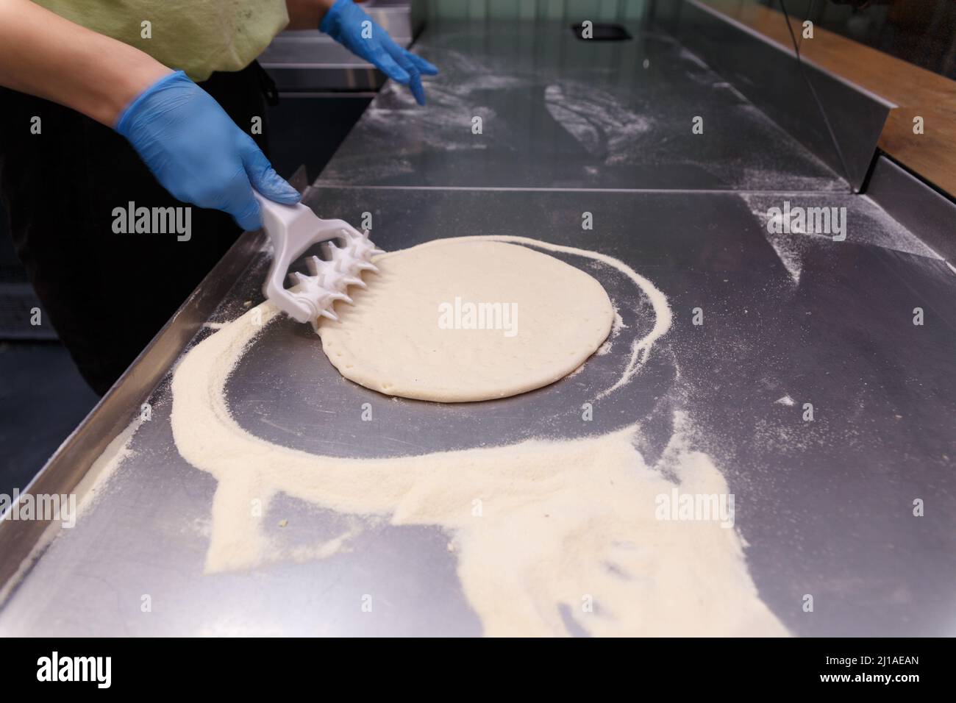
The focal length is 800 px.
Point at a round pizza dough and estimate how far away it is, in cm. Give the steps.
Position in the image: (468, 322)
Edges: (321, 334), (611, 308)
Span in the image = √((611 - 321)² + (334 - 308)²) = 291 px
True span ≈ 27.5 cm
Distance from the camera = focal length · true span / span in the image = 800 · 27.5 / 291 = 75.6 cm
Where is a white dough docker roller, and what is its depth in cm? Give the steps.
Position in the image: (322, 272)
Edges: (254, 191), (337, 318)
Span in the image = √((337 - 254)² + (318 - 191)²) = 152 px
True span ≈ 14.8 cm
Distance from the camera = focal length · true span / span in the image = 800 · 14.8 / 152 = 77.9 cm
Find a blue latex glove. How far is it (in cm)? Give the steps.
Position in the image: (200, 151)
Edges: (137, 98), (292, 203)
Span in the image = √((292 - 137)² + (203 - 98)²) = 187 px
True span ≈ 17.0 cm
Distance from the camera = focal length · true span / span in the image = 800 · 17.0 / 187 = 72.7 cm
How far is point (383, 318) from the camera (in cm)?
76.9
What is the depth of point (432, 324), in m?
0.757
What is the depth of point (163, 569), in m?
0.538
